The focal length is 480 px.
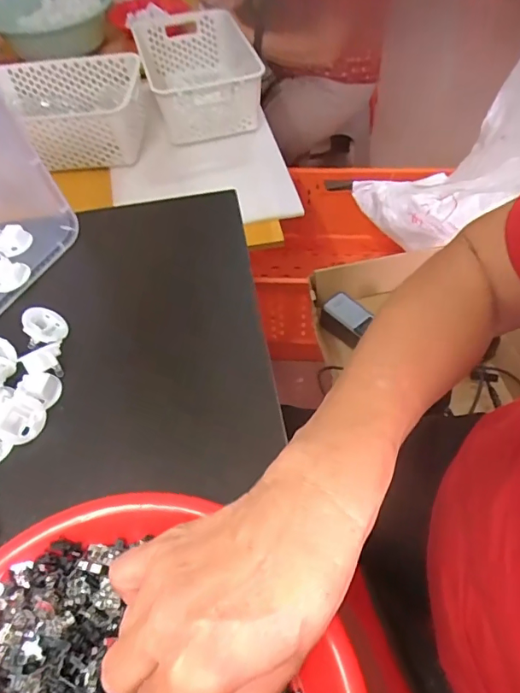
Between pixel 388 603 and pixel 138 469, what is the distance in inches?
12.14

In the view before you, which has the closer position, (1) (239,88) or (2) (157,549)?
(2) (157,549)

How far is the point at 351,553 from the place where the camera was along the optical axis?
0.654ft

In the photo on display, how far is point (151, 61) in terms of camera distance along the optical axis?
1046 mm

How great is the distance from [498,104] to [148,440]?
36.87 inches

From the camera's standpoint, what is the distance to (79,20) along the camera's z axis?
1.162 meters

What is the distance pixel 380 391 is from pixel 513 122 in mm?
1036

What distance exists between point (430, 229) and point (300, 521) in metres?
0.817

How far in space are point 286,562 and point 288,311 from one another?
928mm

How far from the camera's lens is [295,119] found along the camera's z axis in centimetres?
138.7

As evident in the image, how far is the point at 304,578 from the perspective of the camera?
19.1 centimetres

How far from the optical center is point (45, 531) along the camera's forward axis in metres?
0.274

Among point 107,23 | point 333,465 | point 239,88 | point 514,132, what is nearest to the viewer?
point 333,465

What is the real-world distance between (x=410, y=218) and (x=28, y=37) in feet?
3.306

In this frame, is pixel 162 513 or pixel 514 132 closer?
pixel 162 513

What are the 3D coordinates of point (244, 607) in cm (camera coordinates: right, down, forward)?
(-0.6, 10.2, 18.4)

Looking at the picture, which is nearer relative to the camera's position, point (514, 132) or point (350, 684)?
point (350, 684)

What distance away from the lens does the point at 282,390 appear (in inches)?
49.53

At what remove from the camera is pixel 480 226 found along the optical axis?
309 mm

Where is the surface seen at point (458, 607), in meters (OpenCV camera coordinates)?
(0.138, 0.183, 0.329)

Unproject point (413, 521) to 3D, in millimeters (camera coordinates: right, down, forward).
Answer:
(180, 205, 553)

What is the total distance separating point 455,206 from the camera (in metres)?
0.851

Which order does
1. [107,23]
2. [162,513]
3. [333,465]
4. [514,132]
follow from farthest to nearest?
[107,23]
[514,132]
[162,513]
[333,465]
